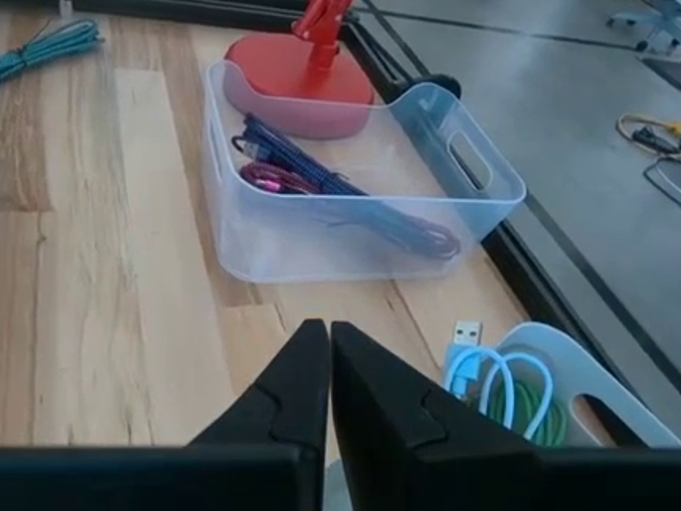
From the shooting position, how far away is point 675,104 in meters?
3.552

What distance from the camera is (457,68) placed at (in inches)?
116.95

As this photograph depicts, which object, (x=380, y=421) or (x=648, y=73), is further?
(x=648, y=73)

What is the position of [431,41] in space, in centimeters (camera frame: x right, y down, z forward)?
(53.2, -128.0, 313.2)

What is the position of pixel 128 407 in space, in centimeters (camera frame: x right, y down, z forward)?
(-10.3, 7.4, 23.8)

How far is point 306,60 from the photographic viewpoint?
47.9cm

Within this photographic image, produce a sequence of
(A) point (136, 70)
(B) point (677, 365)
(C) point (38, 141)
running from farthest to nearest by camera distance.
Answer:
(B) point (677, 365) → (A) point (136, 70) → (C) point (38, 141)

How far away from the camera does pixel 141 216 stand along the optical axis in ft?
1.055

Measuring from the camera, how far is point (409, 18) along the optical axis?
328.9cm

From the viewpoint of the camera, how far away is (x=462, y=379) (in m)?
0.237

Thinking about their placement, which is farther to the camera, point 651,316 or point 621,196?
point 621,196

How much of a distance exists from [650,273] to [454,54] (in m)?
1.667

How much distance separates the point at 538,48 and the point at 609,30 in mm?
1152

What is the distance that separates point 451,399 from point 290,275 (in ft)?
0.839

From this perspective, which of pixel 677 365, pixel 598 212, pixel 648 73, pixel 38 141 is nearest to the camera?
pixel 38 141

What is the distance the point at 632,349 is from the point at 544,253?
1.423 ft

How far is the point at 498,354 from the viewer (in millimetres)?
252

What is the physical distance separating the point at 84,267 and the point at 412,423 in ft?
0.881

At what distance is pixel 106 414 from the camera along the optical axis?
0.232m

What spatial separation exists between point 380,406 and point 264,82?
403 millimetres

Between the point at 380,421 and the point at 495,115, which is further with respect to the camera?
the point at 495,115

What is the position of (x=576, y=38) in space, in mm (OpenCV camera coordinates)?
(1700, -1581, 3921)

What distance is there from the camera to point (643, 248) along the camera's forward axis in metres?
2.260
